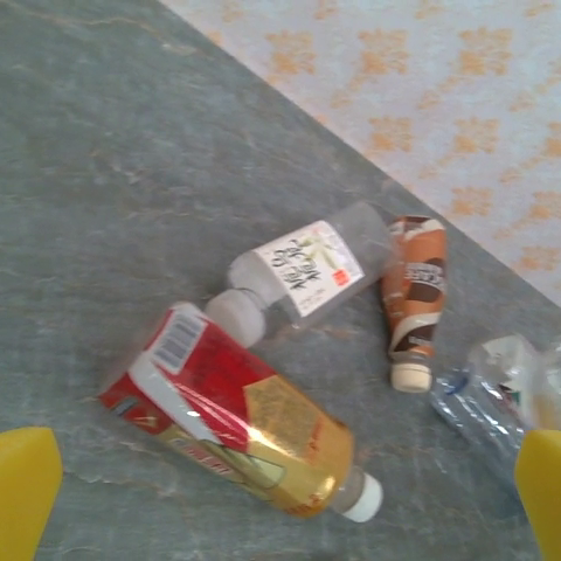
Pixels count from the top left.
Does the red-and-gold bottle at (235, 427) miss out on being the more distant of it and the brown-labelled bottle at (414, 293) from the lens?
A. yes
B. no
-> A
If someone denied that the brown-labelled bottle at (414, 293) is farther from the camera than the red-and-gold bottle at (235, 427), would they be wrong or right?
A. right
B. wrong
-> B
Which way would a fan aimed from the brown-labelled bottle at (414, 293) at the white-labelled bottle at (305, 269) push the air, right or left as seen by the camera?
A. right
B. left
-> B
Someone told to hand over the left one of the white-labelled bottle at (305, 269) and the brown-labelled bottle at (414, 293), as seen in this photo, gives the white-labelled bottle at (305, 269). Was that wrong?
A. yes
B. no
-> B
